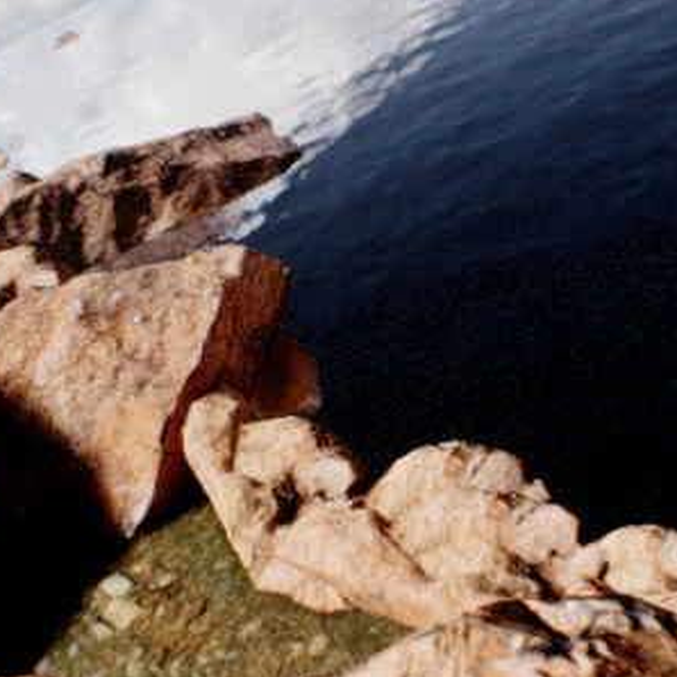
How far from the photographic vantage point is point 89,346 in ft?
179

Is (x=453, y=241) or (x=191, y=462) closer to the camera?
(x=191, y=462)

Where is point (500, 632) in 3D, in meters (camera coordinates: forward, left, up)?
(20.83, -4.69, -8.54)

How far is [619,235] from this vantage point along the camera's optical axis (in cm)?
4995

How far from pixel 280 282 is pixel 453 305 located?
13542mm

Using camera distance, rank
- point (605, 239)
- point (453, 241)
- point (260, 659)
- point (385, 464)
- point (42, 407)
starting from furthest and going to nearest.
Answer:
1. point (453, 241)
2. point (42, 407)
3. point (605, 239)
4. point (385, 464)
5. point (260, 659)

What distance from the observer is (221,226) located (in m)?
79.2

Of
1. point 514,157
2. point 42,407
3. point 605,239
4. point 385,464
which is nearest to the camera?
point 385,464

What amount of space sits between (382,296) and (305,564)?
1025 inches

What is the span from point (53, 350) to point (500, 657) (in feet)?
151

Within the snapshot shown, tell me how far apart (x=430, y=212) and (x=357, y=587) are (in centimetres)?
3919

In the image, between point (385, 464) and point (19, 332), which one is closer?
point (385, 464)

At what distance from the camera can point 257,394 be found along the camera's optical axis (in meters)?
51.8

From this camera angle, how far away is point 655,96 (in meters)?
63.7

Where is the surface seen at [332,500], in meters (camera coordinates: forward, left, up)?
(37.87, 0.34, -8.56)

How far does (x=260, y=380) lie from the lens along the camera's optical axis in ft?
174

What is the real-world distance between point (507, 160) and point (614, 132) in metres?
8.95

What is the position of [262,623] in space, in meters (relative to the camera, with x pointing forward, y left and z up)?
(32.82, 3.51, -13.07)

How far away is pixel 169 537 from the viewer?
4102cm

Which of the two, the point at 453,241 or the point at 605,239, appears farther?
the point at 453,241

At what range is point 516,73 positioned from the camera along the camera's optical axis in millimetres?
80300

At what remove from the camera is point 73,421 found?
49833 mm

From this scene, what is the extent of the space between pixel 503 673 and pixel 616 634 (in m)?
3.49
